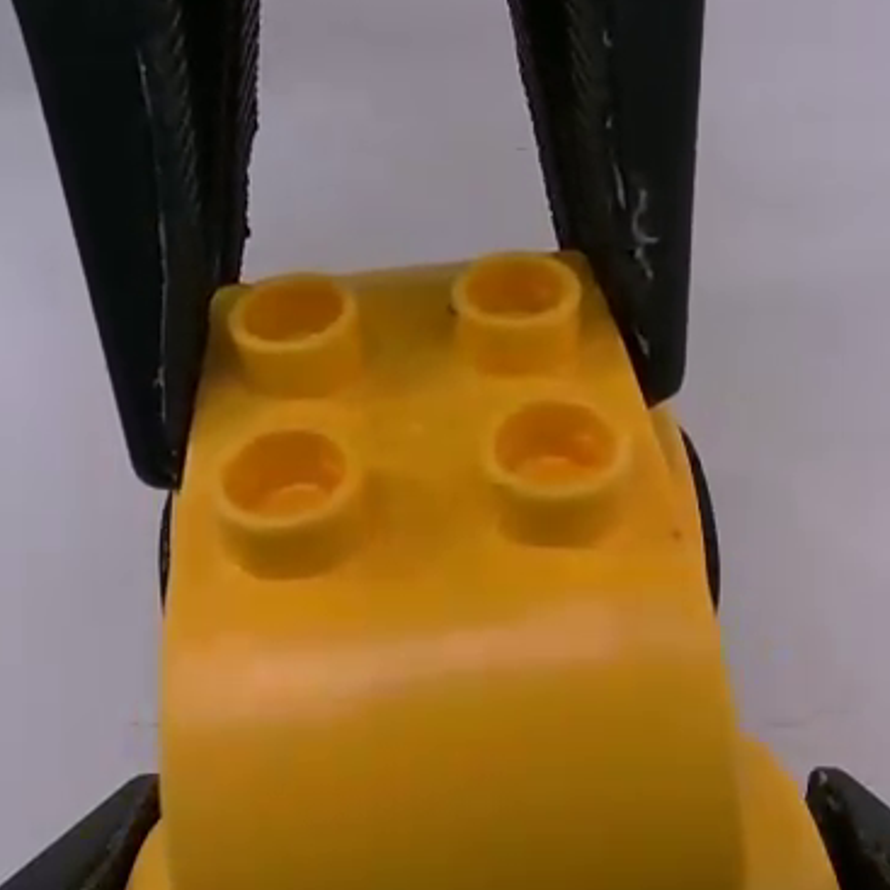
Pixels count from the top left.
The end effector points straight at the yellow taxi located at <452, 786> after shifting 0 cm left and 3 cm up.
